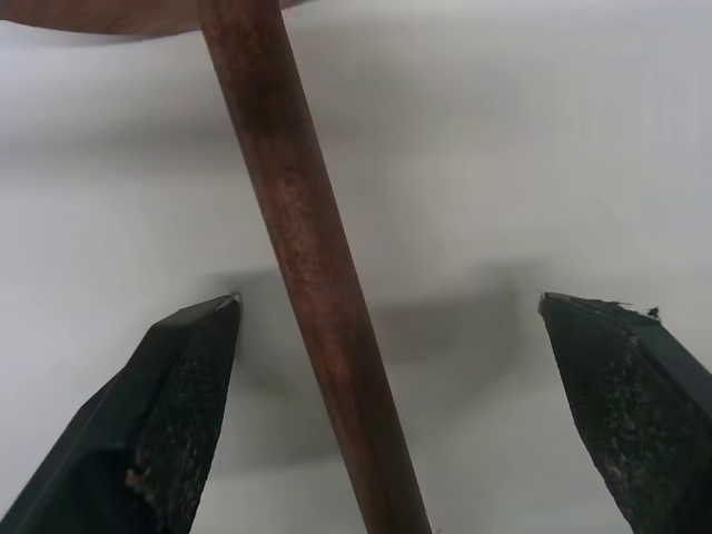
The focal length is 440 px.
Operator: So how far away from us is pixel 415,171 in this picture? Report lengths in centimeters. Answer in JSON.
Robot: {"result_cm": 11.8}
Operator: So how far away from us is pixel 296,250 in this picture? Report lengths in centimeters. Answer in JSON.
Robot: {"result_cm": 7.8}
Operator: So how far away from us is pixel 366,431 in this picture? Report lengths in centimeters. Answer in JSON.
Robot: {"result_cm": 8.2}
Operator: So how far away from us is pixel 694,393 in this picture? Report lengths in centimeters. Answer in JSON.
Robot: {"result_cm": 6.0}
